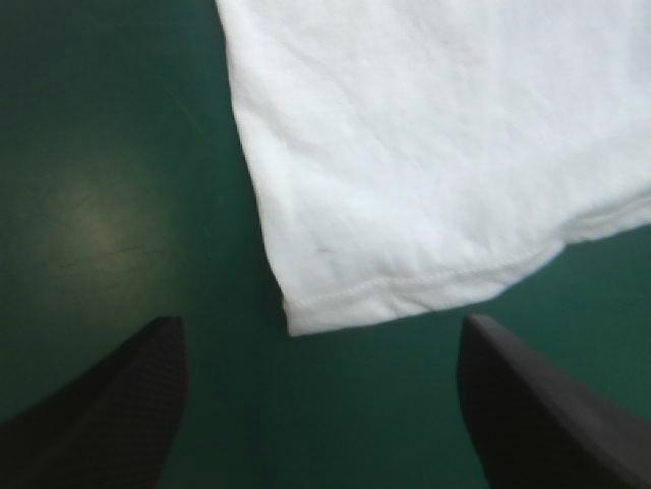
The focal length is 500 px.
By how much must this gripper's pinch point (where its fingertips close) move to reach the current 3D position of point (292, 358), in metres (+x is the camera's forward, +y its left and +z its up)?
(0.080, 0.013, -0.023)

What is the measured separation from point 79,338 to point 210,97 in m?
0.105

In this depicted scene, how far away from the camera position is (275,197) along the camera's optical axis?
0.185 metres

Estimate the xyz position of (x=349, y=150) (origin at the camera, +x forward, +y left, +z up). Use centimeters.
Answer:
(18.6, -1.0, 2.6)

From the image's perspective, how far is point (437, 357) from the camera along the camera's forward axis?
0.662ft

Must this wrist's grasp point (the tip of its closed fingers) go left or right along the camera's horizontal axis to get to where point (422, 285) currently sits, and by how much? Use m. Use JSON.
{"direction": "right", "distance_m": 0.037}

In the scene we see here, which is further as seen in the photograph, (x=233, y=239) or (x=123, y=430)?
(x=233, y=239)

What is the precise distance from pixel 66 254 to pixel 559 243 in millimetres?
187

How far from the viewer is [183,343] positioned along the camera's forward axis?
0.386 feet

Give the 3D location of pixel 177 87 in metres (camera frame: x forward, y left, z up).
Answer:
(0.180, 0.051, 0.047)

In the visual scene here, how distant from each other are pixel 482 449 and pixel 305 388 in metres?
0.106

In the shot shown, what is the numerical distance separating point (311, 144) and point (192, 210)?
1.99 inches

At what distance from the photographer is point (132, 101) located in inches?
7.06

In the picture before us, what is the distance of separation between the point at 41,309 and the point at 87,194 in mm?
49

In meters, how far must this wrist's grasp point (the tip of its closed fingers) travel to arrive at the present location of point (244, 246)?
0.080

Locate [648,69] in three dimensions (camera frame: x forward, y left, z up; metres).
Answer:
(0.185, -0.119, 0.054)

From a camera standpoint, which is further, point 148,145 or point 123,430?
point 148,145

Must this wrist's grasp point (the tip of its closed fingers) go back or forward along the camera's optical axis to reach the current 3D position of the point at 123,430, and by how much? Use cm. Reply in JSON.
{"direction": "back", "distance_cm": 3.3}

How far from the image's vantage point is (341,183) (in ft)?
0.615

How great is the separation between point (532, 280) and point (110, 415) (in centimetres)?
16.4

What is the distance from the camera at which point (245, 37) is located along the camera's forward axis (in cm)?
17.8

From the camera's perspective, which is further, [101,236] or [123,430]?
[101,236]

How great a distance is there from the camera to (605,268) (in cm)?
19.6

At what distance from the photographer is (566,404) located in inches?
3.13

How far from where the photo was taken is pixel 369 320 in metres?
0.196
